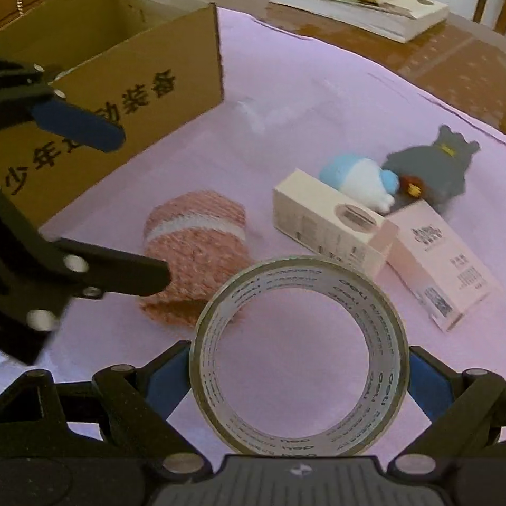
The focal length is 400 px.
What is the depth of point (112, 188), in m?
0.296
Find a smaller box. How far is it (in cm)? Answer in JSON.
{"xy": [429, 257], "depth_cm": 22.8}
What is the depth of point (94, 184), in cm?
29.9
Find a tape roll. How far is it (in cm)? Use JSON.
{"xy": [359, 295], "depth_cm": 14.2}
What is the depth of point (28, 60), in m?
0.334
